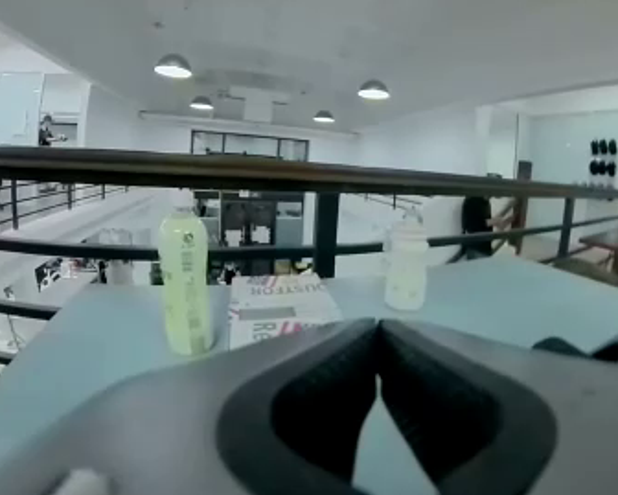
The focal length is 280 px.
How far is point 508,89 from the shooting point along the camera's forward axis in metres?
2.682

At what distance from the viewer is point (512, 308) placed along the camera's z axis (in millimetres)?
494

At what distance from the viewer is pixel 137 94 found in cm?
565.1

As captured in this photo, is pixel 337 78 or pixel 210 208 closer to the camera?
pixel 337 78

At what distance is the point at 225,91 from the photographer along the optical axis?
5.916 metres

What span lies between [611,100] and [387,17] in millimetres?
3746

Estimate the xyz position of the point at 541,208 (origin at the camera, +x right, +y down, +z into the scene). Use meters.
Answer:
(3.989, -0.496, 3.764)

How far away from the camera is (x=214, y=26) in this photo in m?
3.860

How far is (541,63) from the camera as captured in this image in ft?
6.963

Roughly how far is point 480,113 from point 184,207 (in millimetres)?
4751

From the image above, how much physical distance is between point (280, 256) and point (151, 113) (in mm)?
7735

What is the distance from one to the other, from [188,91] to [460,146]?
6.431 m

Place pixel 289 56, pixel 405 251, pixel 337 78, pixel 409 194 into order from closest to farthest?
pixel 405 251, pixel 409 194, pixel 289 56, pixel 337 78

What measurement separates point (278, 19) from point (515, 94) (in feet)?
12.730

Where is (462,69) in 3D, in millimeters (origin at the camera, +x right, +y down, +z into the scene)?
(2314, -2721, 3269)

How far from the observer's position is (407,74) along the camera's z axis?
4.521 m

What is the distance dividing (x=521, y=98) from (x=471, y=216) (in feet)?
6.098

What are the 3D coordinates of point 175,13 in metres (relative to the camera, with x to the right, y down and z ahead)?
(-2.341, -3.484, 3.386)

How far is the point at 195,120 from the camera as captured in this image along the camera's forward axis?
6612 millimetres

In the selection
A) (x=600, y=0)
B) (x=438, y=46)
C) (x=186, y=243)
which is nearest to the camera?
(x=186, y=243)

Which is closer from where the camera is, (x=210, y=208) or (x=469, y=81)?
(x=469, y=81)

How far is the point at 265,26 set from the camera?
151.66 inches
